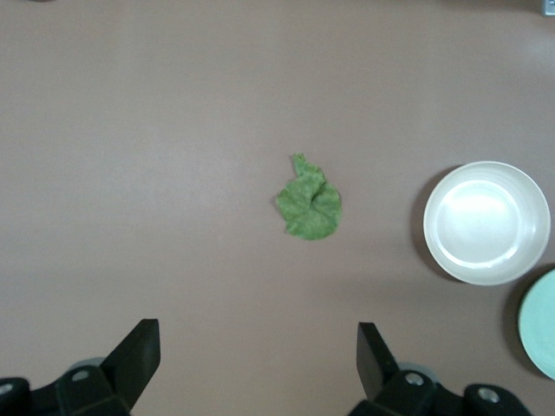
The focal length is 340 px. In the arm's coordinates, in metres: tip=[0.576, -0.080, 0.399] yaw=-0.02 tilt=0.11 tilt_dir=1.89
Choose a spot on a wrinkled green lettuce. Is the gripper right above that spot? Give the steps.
Wrinkled green lettuce: at (309, 203)
Spot straight below the gripper: (283, 251)
Gap right in the image ≈ 0.044 m
Gap up in the image ≈ 0.080 m
Image right, in the arm's axes = (cos(yaw), sin(yaw)) = (cos(-0.02), sin(-0.02)) = (1.000, -0.020)
Image up, in the arm's axes = (-sin(yaw), cos(yaw)) = (0.020, 1.000)
Move = gap right × image right + gap up × image up = 0.044 × (1.000, -0.020) + 0.080 × (0.020, 1.000) = (0.046, 0.079) m
New position = tip + move = (0.576, -0.080) + (0.046, 0.079) = (0.622, -0.001) m
Distance to move = √(0.046² + 0.079²) = 0.091 m
Lined up (within 0.02 m)? 0.091 ≥ 0.02, so no
